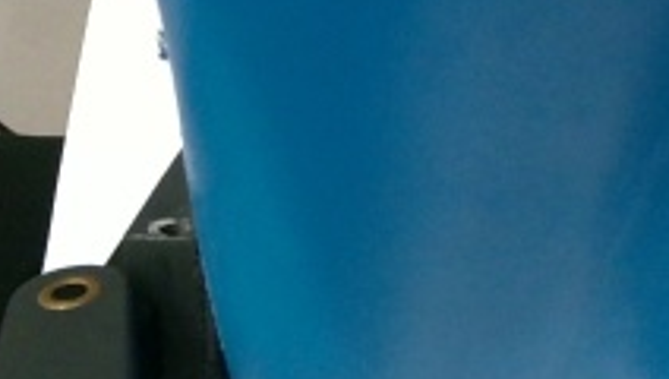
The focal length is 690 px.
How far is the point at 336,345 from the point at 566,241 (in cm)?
2.3

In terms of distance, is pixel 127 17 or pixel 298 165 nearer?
pixel 298 165

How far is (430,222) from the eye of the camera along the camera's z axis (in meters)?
0.051

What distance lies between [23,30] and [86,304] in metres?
1.505

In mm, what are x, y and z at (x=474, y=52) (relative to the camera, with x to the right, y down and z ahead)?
(9, -8, 41)

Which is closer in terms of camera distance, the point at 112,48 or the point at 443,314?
the point at 443,314

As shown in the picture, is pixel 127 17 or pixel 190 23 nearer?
pixel 190 23

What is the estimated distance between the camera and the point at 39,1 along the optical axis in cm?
146.2

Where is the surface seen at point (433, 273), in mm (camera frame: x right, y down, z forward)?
(8, 6, 54)

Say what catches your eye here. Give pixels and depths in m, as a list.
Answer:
- blue wall (509, 118): 0.044 m

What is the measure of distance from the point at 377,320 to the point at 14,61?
4.785 feet

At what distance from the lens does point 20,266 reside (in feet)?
1.193

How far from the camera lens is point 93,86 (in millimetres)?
252

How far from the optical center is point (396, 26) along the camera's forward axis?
0.136 ft

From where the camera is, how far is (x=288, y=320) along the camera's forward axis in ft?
0.206

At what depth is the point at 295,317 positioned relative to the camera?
6.2 centimetres

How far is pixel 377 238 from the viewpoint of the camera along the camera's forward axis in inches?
2.08
